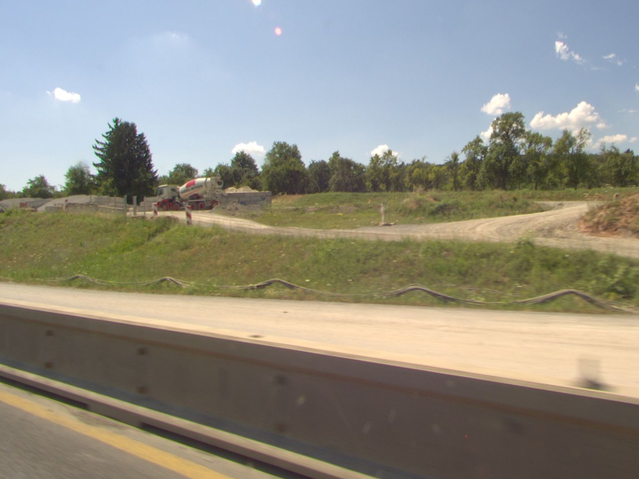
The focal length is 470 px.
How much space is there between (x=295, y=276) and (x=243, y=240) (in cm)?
540

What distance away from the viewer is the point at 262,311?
995 centimetres

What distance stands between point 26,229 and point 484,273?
32.6 m

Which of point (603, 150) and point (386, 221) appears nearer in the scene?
point (386, 221)

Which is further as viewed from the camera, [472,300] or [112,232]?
[112,232]

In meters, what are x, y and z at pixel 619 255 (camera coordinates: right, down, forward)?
(8.70, 0.45, 12.67)

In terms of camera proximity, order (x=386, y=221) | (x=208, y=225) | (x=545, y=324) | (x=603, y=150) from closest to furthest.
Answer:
(x=545, y=324), (x=208, y=225), (x=386, y=221), (x=603, y=150)

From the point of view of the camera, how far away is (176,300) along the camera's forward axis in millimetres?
12312

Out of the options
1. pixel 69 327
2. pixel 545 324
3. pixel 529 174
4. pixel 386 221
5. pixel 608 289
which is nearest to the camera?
pixel 69 327

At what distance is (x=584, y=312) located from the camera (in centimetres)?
940

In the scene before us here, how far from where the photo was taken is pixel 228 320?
8995mm

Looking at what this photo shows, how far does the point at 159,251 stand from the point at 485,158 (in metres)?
63.5

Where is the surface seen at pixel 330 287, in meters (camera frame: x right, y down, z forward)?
(0.38, 1.47, 14.93)

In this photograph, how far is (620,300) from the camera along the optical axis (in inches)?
442

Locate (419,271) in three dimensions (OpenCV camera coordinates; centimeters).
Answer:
(328, 100, 1499)

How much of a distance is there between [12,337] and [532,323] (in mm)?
7700

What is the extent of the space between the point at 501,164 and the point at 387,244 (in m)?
63.9

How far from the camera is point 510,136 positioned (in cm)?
7545

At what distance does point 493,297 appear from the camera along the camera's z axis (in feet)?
41.3

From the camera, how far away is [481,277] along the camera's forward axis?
544 inches

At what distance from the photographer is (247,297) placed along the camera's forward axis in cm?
1329

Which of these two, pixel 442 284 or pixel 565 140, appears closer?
pixel 442 284

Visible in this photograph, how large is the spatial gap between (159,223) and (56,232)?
354 inches
